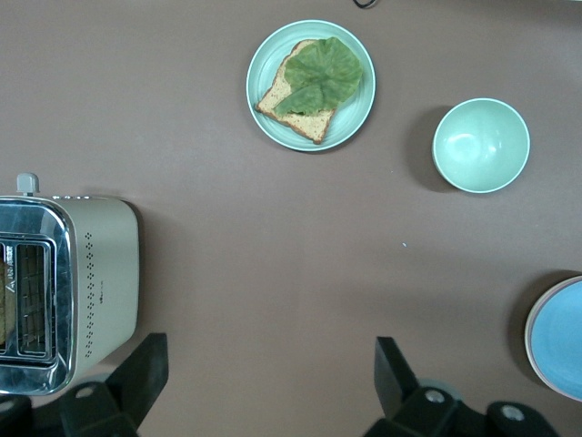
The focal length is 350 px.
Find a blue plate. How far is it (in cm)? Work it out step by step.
Position in the image: (350, 116)
Endpoints: (311, 20), (311, 150)
Apparent size = 150 - 20 = 130 px
Real size ≈ 20.1 cm
Distance from the camera = focal length · real size / apparent size = 350 · 20.1 / 130 = 54.1 cm
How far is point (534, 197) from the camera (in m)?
0.553
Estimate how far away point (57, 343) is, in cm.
43.8
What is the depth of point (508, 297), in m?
0.564
